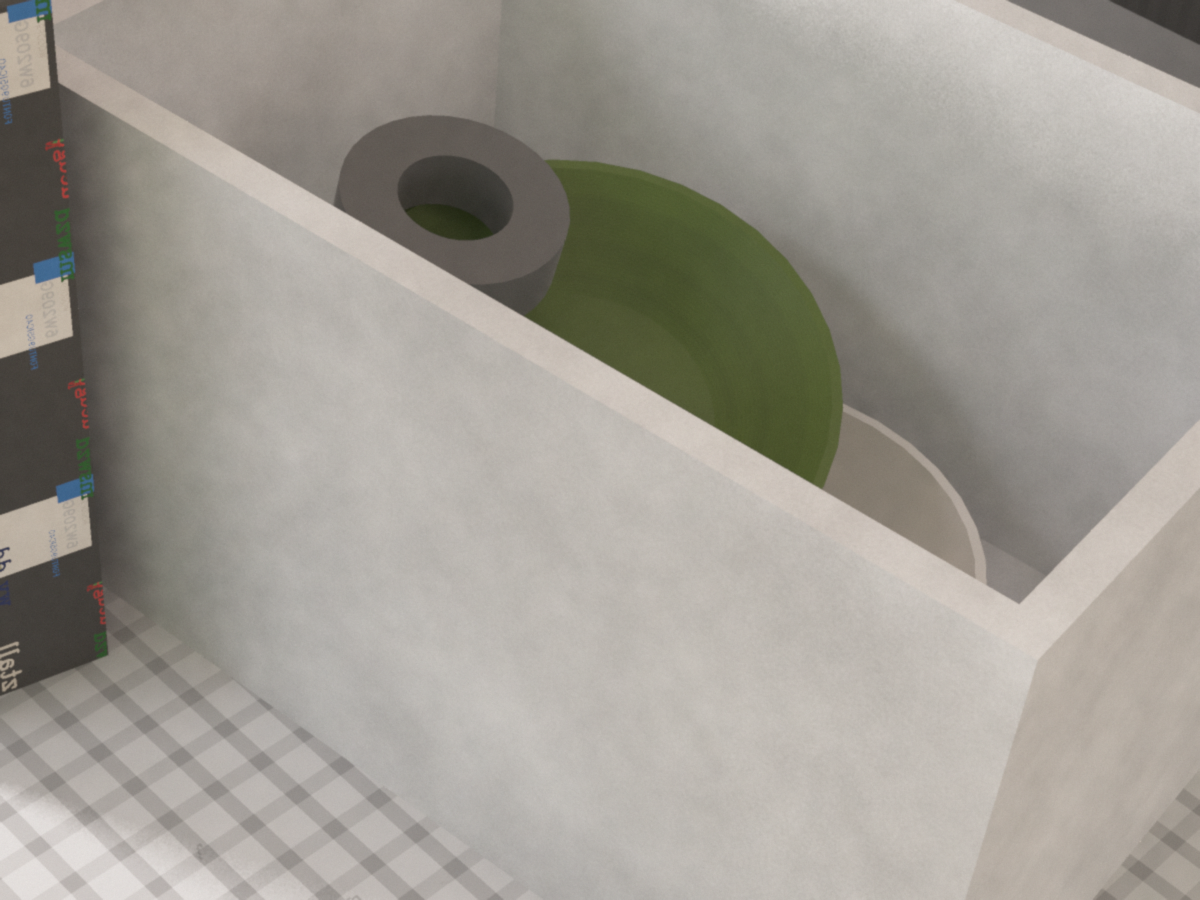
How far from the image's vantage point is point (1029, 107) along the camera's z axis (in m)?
0.618

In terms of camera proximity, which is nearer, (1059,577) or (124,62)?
(1059,577)

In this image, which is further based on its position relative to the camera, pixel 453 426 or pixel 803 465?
pixel 803 465

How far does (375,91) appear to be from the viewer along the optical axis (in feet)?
2.279

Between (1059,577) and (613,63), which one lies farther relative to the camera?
(613,63)

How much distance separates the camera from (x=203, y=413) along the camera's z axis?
58.8cm

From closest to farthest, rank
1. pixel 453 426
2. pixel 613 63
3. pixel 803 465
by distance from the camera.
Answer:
pixel 453 426 → pixel 803 465 → pixel 613 63

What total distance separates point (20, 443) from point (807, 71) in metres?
0.240

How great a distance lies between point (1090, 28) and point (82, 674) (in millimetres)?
503

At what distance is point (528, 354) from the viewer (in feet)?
1.626

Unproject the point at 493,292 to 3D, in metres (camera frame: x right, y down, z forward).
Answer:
(-0.028, -0.042, 0.621)

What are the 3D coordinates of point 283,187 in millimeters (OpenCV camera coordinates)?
(-72, -59, 532)

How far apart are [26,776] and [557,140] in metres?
0.260

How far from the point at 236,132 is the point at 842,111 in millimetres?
169

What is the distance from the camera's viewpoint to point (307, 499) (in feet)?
1.894

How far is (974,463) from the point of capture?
0.695 m

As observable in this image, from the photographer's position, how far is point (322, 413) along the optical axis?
0.554 meters

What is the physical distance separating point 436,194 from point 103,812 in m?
0.191

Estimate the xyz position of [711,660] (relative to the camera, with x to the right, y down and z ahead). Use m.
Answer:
(0.024, 0.045, 0.506)

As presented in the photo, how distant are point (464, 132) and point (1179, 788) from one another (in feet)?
0.873

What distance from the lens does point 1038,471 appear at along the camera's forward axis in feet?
2.232

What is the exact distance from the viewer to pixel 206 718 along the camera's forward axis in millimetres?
636

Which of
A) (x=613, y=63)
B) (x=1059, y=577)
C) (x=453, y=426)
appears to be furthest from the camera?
(x=613, y=63)
